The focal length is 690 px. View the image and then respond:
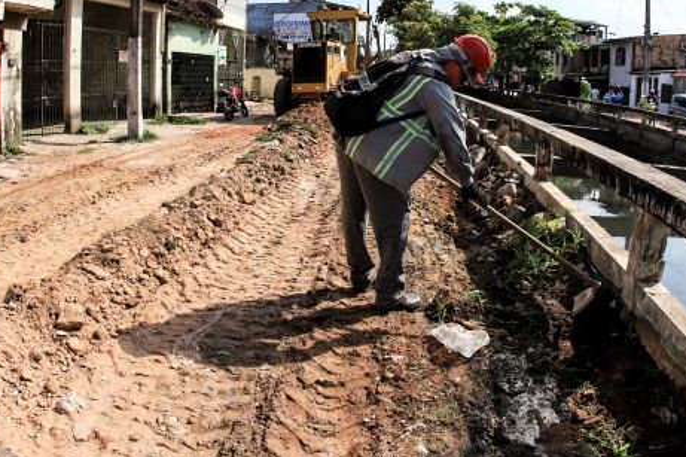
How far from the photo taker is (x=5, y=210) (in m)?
7.84

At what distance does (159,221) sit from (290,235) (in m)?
1.34

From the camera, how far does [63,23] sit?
15718 mm

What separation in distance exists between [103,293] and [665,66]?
43.8 m

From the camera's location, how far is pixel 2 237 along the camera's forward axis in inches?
259

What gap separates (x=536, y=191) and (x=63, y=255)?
161 inches

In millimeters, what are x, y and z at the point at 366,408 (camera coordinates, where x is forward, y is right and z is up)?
(3352, 116, -846)

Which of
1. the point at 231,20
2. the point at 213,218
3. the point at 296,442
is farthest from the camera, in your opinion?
the point at 231,20

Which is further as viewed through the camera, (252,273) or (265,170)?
(265,170)

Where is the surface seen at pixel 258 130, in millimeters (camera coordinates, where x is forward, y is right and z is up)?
(17778, -2188, 2559)

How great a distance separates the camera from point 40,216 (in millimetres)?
7425

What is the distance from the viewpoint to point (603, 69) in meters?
43.6

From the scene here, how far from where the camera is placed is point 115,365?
3.74 meters

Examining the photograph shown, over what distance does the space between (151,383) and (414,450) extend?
1.42 meters

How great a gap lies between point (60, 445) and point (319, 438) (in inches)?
43.0

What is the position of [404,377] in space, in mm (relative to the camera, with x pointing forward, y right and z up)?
(3571, 312, -748)

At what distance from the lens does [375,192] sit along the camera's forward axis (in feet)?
14.0

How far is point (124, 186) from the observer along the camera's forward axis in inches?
361

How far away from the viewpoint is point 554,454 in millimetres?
2939

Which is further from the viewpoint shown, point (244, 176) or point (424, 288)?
point (244, 176)

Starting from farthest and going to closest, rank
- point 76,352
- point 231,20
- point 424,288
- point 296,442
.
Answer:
point 231,20 → point 424,288 → point 76,352 → point 296,442

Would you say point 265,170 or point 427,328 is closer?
point 427,328

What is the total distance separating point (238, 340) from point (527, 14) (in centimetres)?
3459
